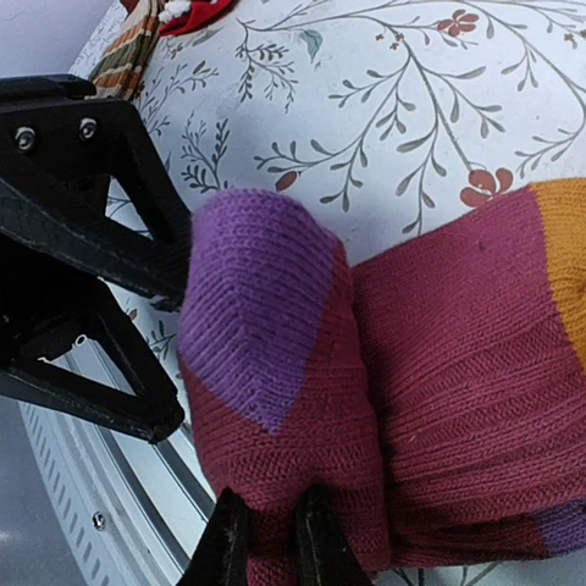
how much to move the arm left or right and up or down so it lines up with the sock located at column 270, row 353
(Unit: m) 0.001 left / 0.039 up
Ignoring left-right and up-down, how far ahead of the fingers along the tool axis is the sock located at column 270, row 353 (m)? 0.009
